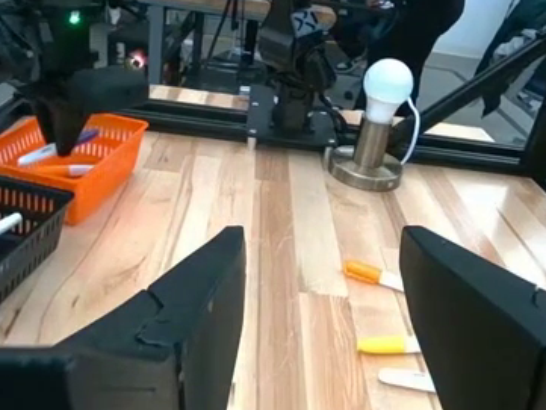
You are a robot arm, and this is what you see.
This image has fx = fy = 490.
Q1. Assuming grippers parked at each side edge of the image and the closer one picks things up, will the right gripper pick up the yellow marker located at (386,344)?
A1. yes

Q2. In a vertically flipped version of this photo, is the yellow marker located at (386,344) on the left or right?
A2. right

Q3. If the photo is trimmed a little at a time from the top, which of the yellow marker located at (386,344) or the round white bulb gets cut off first?
A3. the round white bulb

Q4. Hit the round white bulb sideways toward the nearest side edge of the frame. Which way is that, right or left?
A4. right

Q5. If this image were split down the middle into two tiles, which tile would lack the round white bulb, right or left?
A5. left

